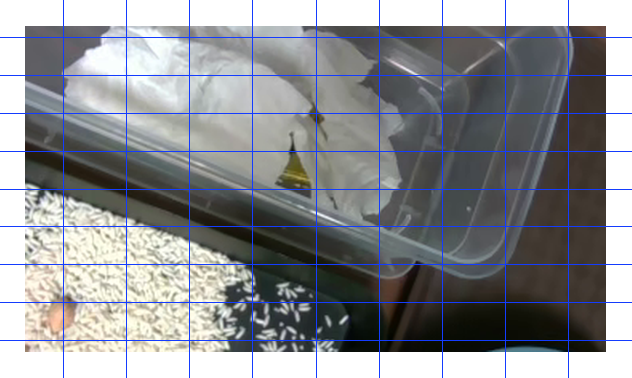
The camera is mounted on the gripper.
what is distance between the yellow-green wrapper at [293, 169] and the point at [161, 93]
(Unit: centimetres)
6.5
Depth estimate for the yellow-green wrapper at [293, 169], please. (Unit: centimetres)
25.1
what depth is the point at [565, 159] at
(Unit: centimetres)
34.2
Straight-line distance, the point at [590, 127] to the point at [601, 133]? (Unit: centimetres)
1.0
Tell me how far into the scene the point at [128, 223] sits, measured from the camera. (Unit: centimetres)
28.1
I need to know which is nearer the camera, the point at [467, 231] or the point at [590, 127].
point at [467, 231]
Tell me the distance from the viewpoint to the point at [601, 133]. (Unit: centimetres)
35.1
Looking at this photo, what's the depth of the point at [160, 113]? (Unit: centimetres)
22.9
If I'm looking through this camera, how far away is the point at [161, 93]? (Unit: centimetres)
22.8
